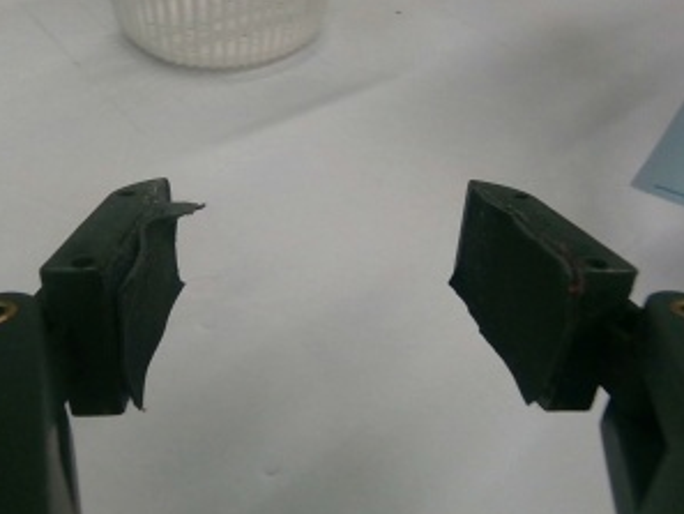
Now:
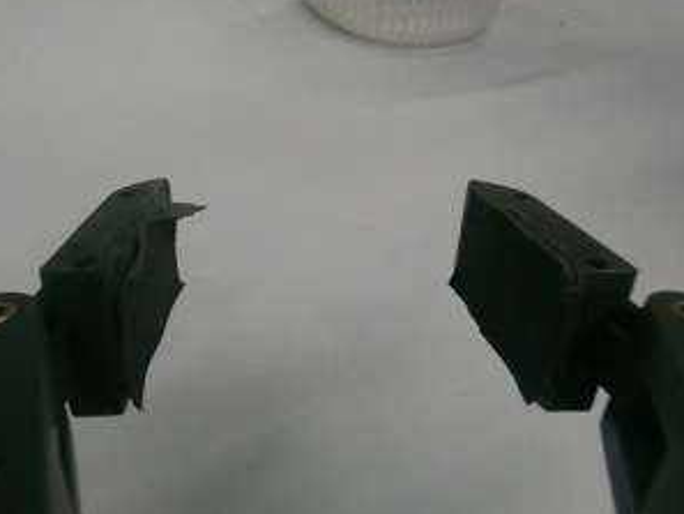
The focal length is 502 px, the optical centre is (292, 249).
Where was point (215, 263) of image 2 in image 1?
hidden
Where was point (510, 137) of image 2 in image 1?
[342, 159]
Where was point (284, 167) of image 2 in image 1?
hidden
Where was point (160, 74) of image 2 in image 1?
out of view
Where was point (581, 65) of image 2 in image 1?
[419, 58]
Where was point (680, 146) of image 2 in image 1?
[511, 135]
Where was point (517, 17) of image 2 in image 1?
[355, 10]
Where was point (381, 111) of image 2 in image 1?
[206, 155]
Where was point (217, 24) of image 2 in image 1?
[27, 78]
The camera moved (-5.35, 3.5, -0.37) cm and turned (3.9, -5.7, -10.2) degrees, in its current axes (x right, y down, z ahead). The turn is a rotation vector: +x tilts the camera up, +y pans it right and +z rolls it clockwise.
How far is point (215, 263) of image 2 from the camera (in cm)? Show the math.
Match in image 1: hidden, so can't triangulate
Depth ≈ 17.1 cm
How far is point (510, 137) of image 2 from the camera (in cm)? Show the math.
Match in image 1: (342, 159)
Lens distortion: small
With the camera's turn undone = (342, 159) rotated by (-3.9, 5.7, 10.2) degrees = (404, 207)
Disparity in x = 404 - 510 = -106 px
Pixels from centre = 404 - 292 = 112 px
Depth = (focal length × move right - pixels from centre × move ahead) / disparity = (502 × (-5.35) - 112 × (-0.37)) / (-106) = (-2685.7 - (-41.44)) / (-106) = -2644.26 / (-106) = 24.9 cm
